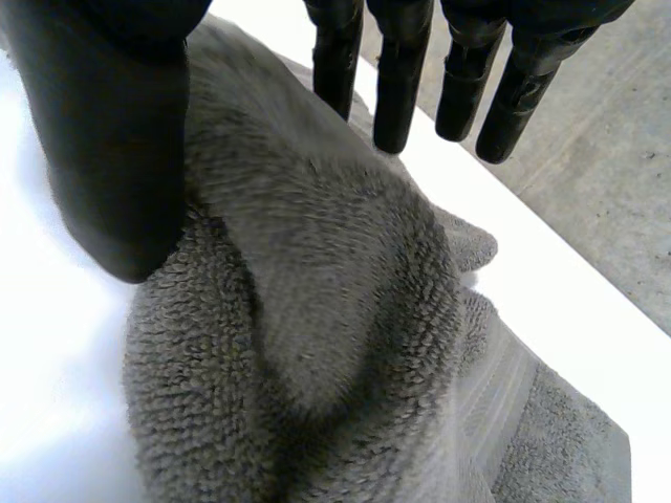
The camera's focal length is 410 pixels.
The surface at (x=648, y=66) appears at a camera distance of 540 millimetres.
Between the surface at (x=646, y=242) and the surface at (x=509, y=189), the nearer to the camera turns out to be the surface at (x=646, y=242).
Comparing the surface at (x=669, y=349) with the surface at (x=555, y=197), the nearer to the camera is the surface at (x=669, y=349).
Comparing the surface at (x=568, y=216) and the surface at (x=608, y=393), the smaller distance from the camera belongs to the surface at (x=608, y=393).
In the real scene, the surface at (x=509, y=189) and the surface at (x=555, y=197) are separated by 71 millimetres, point to point.
